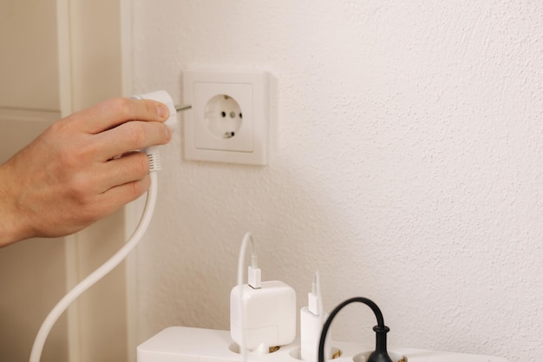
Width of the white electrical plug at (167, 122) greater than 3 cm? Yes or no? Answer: Yes
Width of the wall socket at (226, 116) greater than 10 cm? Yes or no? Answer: No
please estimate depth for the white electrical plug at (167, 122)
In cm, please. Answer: About 95.4 cm
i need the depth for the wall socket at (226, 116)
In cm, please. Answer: About 101.4 cm
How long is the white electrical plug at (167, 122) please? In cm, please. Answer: About 6.6 cm
